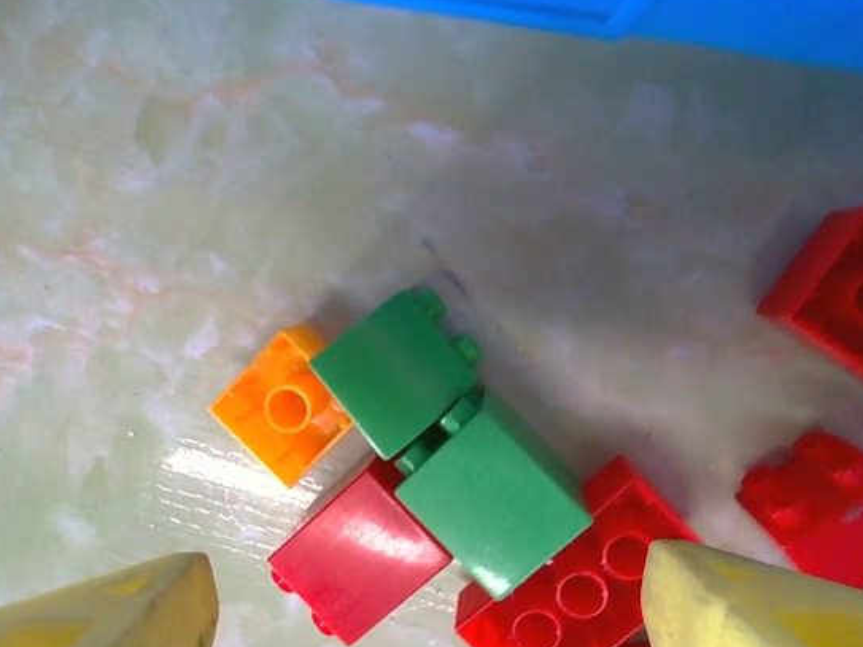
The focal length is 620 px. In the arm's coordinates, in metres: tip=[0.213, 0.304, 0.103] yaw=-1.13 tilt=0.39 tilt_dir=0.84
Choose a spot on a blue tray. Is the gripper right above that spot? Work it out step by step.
Blue tray: at (832, 8)
Spot straight below the gripper: (465, 464)
Gap right in the picture: about 0.070 m
Gap up in the picture: about 0.093 m
Picture right, in the arm's axes = (cos(yaw), sin(yaw)) = (cos(-1.13), sin(-1.13)) = (0.427, -0.904)
Picture up, in the arm's axes = (-sin(yaw), cos(yaw)) = (0.904, 0.427)
Move = gap right * picture right + gap up * picture up = 0.070 * (0.427, -0.904) + 0.093 * (0.904, 0.427) = (0.114, -0.024) m
Goal = tip + move = (0.213, 0.304) + (0.114, -0.024) = (0.327, 0.280) m
Distance to move = sqrt(0.114^2 + (-0.024)^2) = 0.116 m
Lined up (within 0.02 m)? 0.116 >= 0.02, so no
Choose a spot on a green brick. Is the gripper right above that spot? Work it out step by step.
Green brick: at (398, 372)
Spot straight below the gripper: (465, 464)
Gap right in the picture: about -0.017 m
Gap up in the picture: about 0.022 m
Picture right, in the arm's axes = (cos(yaw), sin(yaw)) = (cos(-1.13), sin(-1.13)) = (0.427, -0.904)
Picture up, in the arm's axes = (-sin(yaw), cos(yaw)) = (0.904, 0.427)
Move = gap right * picture right + gap up * picture up = -0.017 * (0.427, -0.904) + 0.022 * (0.904, 0.427) = (0.013, 0.025) m
Goal = tip + move = (0.213, 0.304) + (0.013, 0.025) = (0.226, 0.329) m
Distance to move = sqrt(0.013^2 + 0.025^2) = 0.028 m
Lined up (within 0.02 m)? 0.028 >= 0.02, so no
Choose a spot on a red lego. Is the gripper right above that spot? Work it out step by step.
Red lego: at (835, 507)
Spot straight below the gripper: (465, 464)
Gap right in the picture: about 0.085 m
Gap up in the picture: about -0.009 m
Picture right, in the arm's axes = (cos(yaw), sin(yaw)) = (cos(-1.13), sin(-1.13)) = (0.427, -0.904)
Picture up, in the arm's axes = (-sin(yaw), cos(yaw)) = (0.904, 0.427)
Move = gap right * picture right + gap up * picture up = 0.085 * (0.427, -0.904) + (-0.009) * (0.904, 0.427) = (0.028, -0.081) m
Goal = tip + move = (0.213, 0.304) + (0.028, -0.081) = (0.241, 0.223) m
Distance to move = sqrt(0.028^2 + (-0.081)^2) = 0.086 m
Lined up (within 0.02 m)? 0.086 >= 0.02, so no
